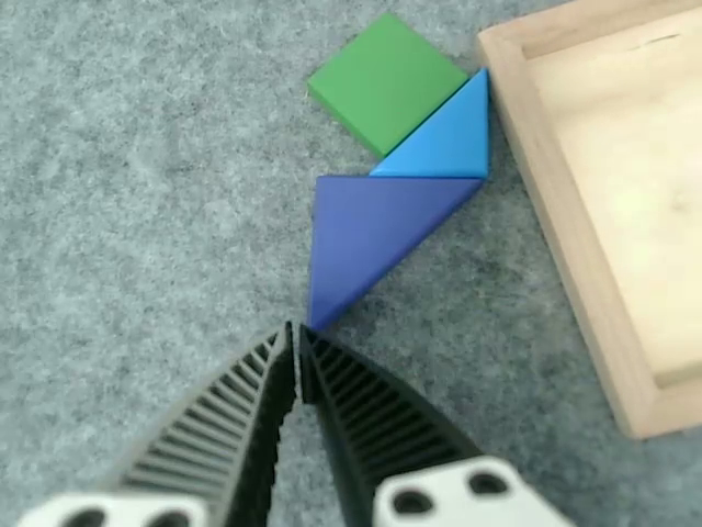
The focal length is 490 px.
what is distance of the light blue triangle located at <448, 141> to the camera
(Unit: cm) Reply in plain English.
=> Relative to the camera, the light blue triangle located at <448, 141> sits at a depth of 14.2 cm.
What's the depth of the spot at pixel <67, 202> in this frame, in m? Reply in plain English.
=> The z-distance from the camera to the spot at pixel <67, 202> is 0.163 m.
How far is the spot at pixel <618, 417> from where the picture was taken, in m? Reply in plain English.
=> The spot at pixel <618, 417> has a depth from the camera of 0.124 m.
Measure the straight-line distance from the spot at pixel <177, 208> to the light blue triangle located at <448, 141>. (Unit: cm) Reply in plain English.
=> Measured in 3D, the distance from the spot at pixel <177, 208> to the light blue triangle located at <448, 141> is 8.6 cm.
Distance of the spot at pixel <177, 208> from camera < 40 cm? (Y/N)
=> Y
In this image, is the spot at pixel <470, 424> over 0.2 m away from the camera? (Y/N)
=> N
